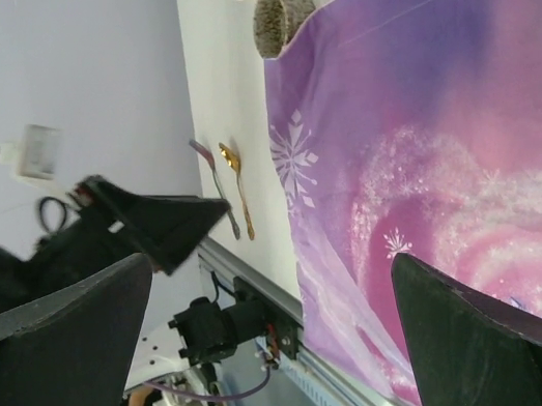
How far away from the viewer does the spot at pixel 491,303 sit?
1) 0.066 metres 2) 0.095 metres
2)

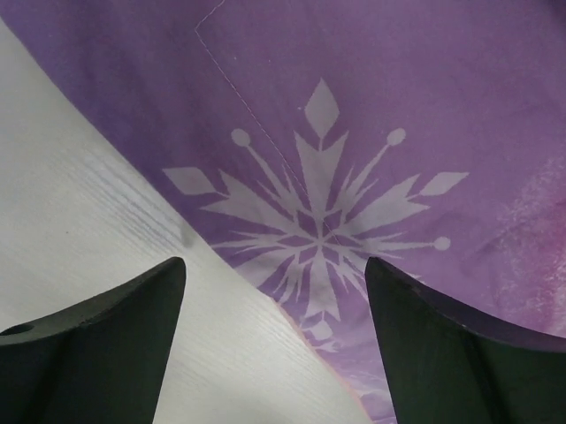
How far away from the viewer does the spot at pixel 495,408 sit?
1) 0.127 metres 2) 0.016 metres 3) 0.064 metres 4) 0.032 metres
3)

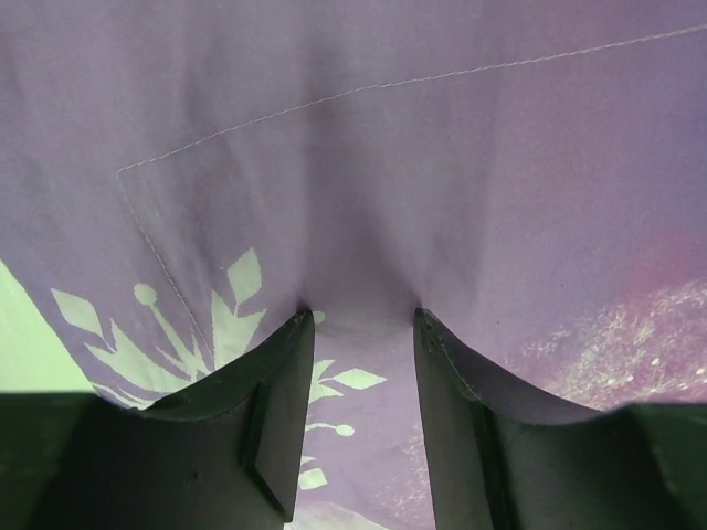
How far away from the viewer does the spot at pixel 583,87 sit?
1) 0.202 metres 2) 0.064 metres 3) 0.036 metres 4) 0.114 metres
4)

